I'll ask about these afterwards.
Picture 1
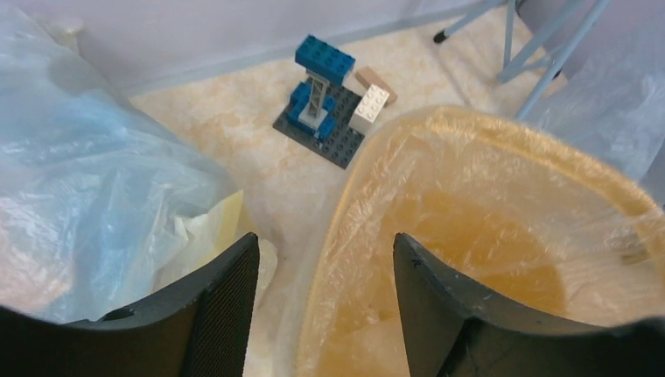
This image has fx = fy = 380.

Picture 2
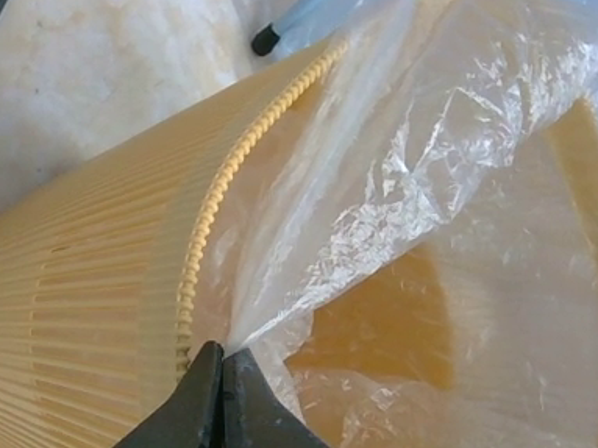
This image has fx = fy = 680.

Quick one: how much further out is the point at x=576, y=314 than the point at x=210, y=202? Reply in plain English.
Estimated 13.4 cm.
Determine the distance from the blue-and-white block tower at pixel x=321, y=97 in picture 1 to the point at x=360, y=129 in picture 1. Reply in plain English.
About 10.3 cm apart.
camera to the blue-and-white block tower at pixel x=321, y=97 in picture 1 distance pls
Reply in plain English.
50.4 cm.
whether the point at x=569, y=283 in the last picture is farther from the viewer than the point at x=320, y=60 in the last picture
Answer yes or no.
yes
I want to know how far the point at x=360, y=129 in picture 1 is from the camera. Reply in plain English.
I'd say 58.4 cm.
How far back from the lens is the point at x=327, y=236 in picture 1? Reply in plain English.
Roughly 21.1 cm from the viewpoint.
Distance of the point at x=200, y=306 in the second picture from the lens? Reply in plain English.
The point at x=200, y=306 in the second picture sits about 15.8 cm away.
